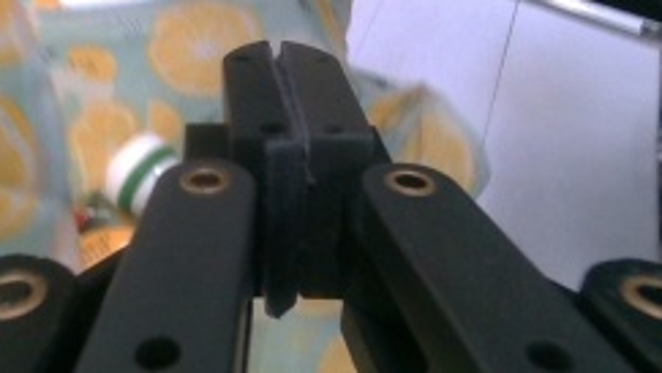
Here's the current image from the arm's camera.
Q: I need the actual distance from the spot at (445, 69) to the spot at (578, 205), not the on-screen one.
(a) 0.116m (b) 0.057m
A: a
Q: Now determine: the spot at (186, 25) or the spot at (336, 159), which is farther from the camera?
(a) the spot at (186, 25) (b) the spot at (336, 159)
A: a
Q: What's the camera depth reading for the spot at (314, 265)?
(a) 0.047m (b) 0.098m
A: b
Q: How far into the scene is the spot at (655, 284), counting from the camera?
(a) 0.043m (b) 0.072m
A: b
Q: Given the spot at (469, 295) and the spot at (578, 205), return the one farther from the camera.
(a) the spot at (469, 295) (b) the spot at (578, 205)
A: b
